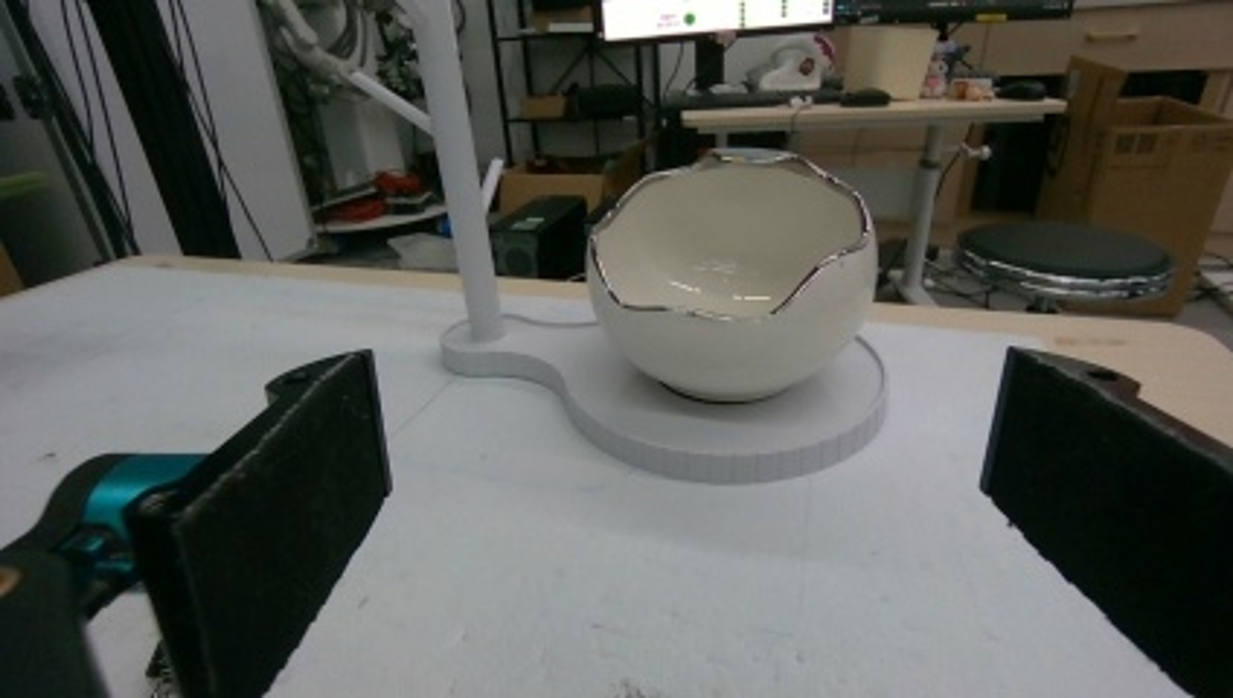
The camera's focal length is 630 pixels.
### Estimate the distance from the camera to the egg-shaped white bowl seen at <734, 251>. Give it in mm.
345 mm

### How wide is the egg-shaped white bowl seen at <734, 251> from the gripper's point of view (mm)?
125 mm

